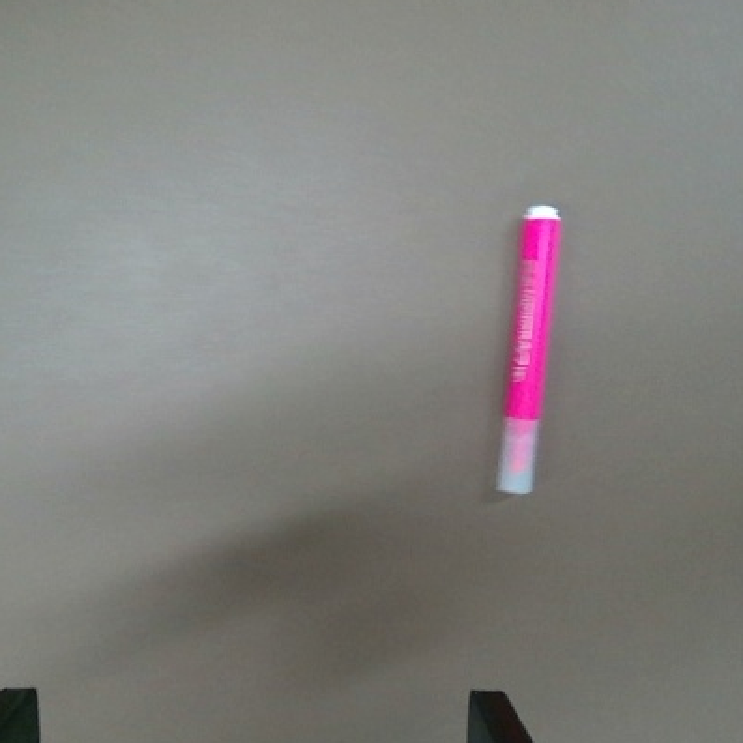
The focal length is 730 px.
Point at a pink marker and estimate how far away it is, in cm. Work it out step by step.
Location: (543, 223)
Edge pixels: (514, 493), (544, 206)
Size in the image = √((544 − 514)² + (493 − 206)²) = 289 px
Actual size ≈ 13.4 cm
Distance from the camera = focal length × actual size / size in the image = 730 × 13.4 / 289 = 33.8 cm
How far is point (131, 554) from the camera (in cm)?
34.0
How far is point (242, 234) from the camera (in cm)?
32.6
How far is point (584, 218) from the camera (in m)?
0.34
